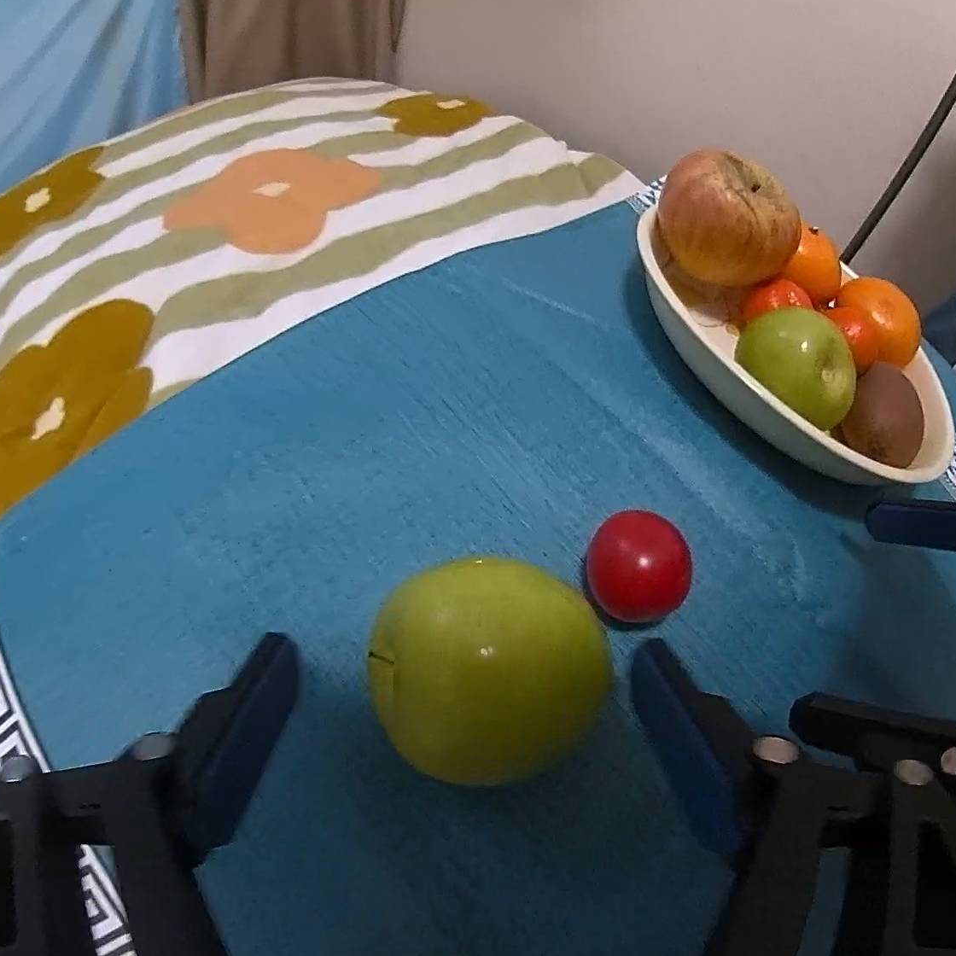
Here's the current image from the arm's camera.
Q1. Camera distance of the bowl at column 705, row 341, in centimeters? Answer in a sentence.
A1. The range from the camera to the bowl at column 705, row 341 is 17.0 cm.

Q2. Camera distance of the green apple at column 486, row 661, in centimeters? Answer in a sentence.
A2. The range from the camera to the green apple at column 486, row 661 is 9.2 cm.

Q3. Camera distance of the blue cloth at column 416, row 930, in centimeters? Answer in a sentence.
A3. The range from the camera to the blue cloth at column 416, row 930 is 10.1 cm.

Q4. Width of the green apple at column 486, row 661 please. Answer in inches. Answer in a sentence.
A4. The real width of the green apple at column 486, row 661 is roughly 1.9 in.

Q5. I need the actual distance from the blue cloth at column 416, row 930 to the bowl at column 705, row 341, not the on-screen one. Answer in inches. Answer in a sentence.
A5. The segment joining the blue cloth at column 416, row 930 and the bowl at column 705, row 341 has a length of 8.1 in.

